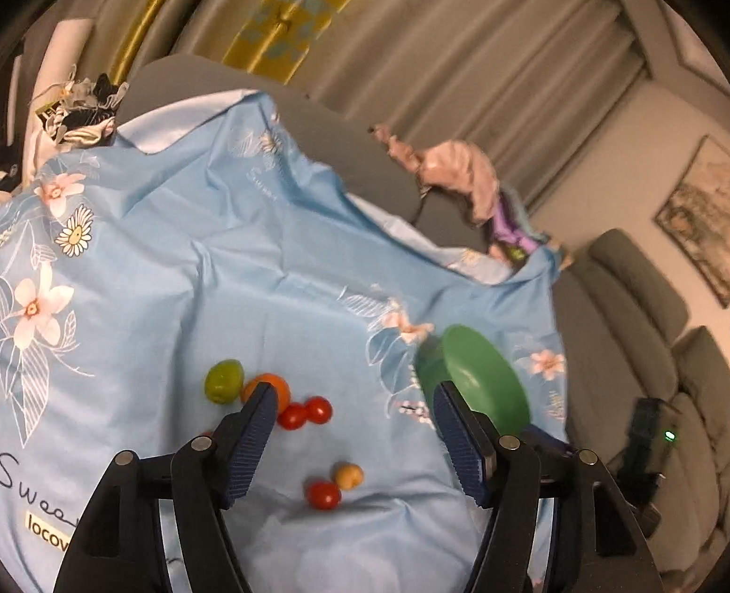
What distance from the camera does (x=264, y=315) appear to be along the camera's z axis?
0.32m

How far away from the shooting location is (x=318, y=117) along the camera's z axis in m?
0.54

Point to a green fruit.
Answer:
(223, 381)

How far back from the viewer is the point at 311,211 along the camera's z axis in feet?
1.95

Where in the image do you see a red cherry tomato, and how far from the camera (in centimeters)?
[322,495], 19.1 centimeters

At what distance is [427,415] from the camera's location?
1.021 ft

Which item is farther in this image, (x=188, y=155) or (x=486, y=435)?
(x=188, y=155)

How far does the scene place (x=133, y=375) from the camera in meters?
0.17

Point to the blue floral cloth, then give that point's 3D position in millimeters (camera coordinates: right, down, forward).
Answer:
(173, 252), at (-204, -50, 259)

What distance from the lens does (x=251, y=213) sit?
42.1cm

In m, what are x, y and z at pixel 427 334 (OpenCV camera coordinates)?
(0.097, 0.059, 0.442)

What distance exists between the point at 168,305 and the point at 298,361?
15.2 cm

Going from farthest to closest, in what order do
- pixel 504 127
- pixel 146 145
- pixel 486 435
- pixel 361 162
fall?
pixel 504 127 > pixel 361 162 > pixel 146 145 > pixel 486 435

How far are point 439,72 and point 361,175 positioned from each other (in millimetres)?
681

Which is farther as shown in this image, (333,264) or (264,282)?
(333,264)

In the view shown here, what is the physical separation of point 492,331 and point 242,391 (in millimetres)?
687

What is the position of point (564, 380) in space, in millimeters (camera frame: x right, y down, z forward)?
(555, 225, 640)

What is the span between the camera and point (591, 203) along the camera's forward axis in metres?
1.11

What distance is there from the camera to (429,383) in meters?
0.35

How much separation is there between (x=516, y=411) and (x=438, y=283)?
375 millimetres

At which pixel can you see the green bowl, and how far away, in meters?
(483,388), 0.461 meters
